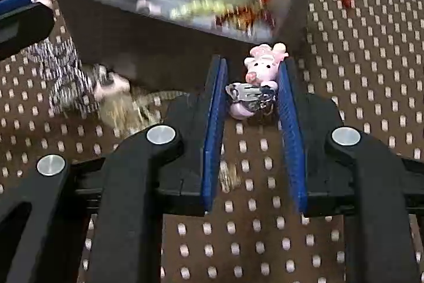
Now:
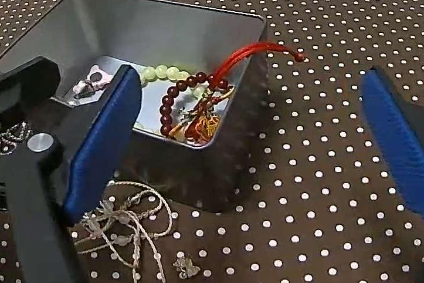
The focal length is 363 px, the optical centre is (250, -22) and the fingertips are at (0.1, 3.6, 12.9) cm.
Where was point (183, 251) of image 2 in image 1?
[226, 162]
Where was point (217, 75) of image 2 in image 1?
[260, 6]
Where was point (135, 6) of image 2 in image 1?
out of view
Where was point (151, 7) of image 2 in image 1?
out of view
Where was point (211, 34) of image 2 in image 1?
out of view
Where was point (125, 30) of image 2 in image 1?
out of view
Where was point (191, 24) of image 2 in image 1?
out of view
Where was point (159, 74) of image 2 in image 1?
[206, 8]
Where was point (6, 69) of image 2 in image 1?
out of view
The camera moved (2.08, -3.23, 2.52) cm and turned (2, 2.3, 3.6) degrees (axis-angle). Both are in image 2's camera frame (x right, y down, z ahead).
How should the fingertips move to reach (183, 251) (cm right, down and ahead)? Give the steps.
In image 1: (226, 162)
Lens distortion: too large to triangulate
Depth by eye: about 14.2 cm
Right of the camera: about -3.4 cm
Down from the camera: about 13.7 cm
Offset = (right, down, depth) - fingertips = (-3.4, 13.7, 14.2) - (0.1, 3.6, 12.9) = (-3.5, 10.1, 1.3) cm
Would the fingertips close on that exact spot? no
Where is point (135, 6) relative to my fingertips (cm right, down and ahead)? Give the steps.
In image 1: out of view, so can't triangulate
Depth by eye: about 22.7 cm
Right of the camera: about -7.5 cm
Down from the camera: about 1.9 cm
Offset = (right, down, depth) - fingertips = (-7.5, 1.9, 22.7) - (0.1, 3.6, 12.9) = (-7.6, -1.7, 9.8) cm
Would the fingertips close on that exact spot? no
